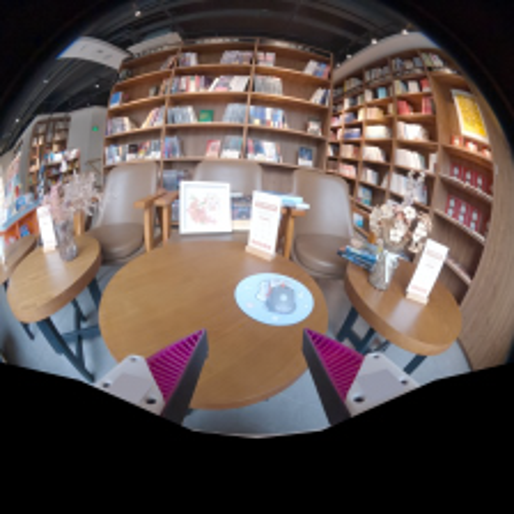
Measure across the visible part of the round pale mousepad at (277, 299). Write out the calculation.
True size ≈ 19.7 cm
Opposite edges: (237, 299), (313, 299)
Size in the image = 313 - 237 = 76 px
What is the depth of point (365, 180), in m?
2.614
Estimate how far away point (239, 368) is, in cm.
31.5
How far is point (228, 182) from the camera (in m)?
1.184
